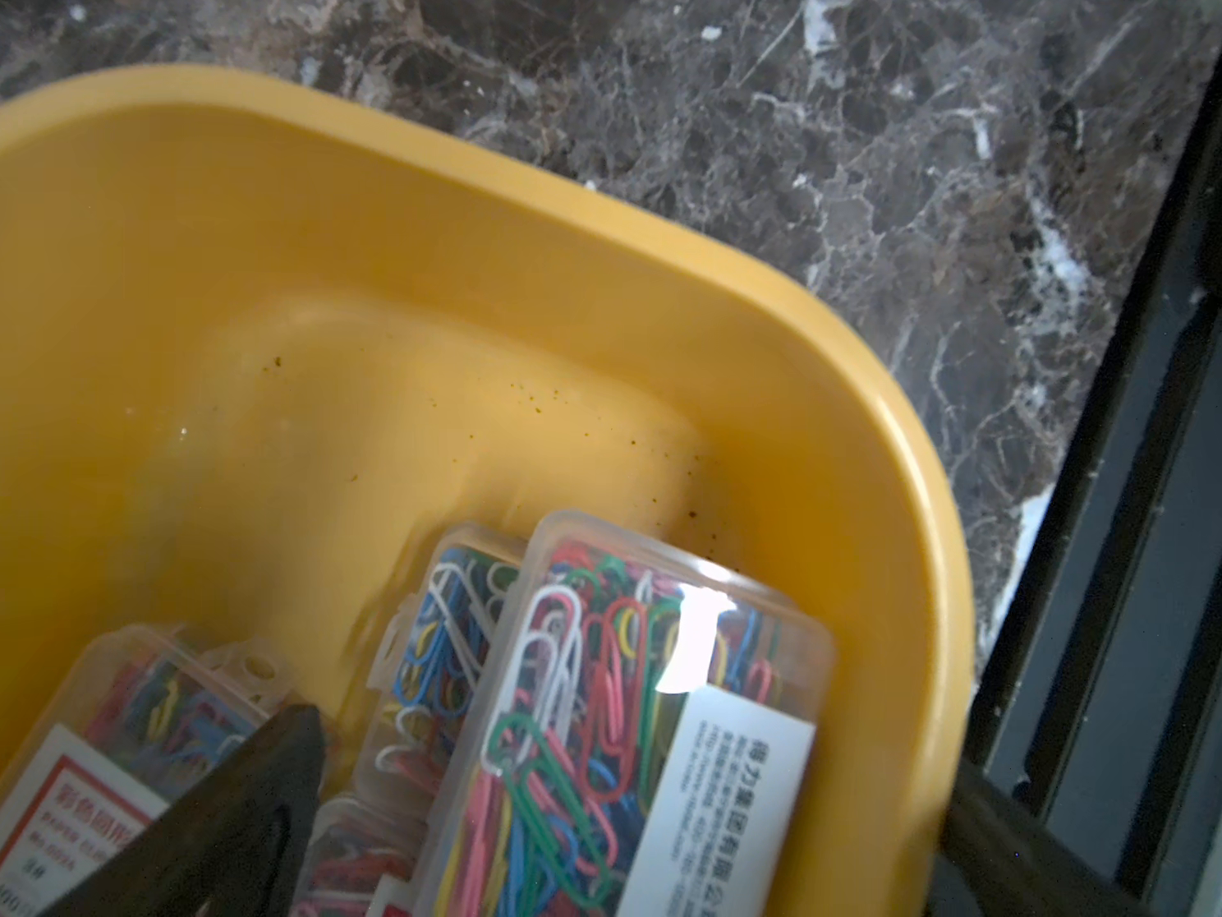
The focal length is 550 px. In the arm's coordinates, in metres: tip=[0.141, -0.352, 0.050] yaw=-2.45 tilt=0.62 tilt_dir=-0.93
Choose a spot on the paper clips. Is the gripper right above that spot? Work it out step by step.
Paper clips: at (627, 681)
Going straight down, the gripper lands at: (590, 734)
Gap right in the image ≈ 0.005 m
Gap up in the image ≈ 0.011 m
Image right, in the arm's axes = (cos(yaw), sin(yaw)) = (cos(-2.45), sin(-2.45)) = (-0.770, -0.638)
Image up, in the arm's axes = (-sin(yaw), cos(yaw)) = (0.638, -0.770)
Move = gap right * image right + gap up * image up = 0.005 * (-0.770, -0.638) + 0.011 * (0.638, -0.770) = (0.003, -0.012) m
New position = tip + move = (0.141, -0.352) + (0.003, -0.012) = (0.144, -0.364) m
Distance to move = sqrt(0.003^2 + (-0.012)^2) = 0.012 m
Lined up (within 0.02 m)? 0.012 < 0.02, so yes
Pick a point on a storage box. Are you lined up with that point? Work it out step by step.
Storage box: at (406, 145)
Going straight down, the gripper lands at: (590, 734)
Gap right in the image ≈ -0.026 m
Gap up in the image ≈ 0.084 m
Image right, in the arm's axes = (cos(yaw), sin(yaw)) = (cos(-2.45), sin(-2.45)) = (-0.770, -0.638)
Image up, in the arm's axes = (-sin(yaw), cos(yaw)) = (0.638, -0.770)
Move = gap right * image right + gap up * image up = -0.026 * (-0.770, -0.638) + 0.084 * (0.638, -0.770) = (0.074, -0.048) m
New position = tip + move = (0.141, -0.352) + (0.074, -0.048) = (0.215, -0.400) m
Distance to move = sqrt(0.074^2 + (-0.048)^2) = 0.088 m
Lined up (within 0.02 m)? 0.088 >= 0.02, so no
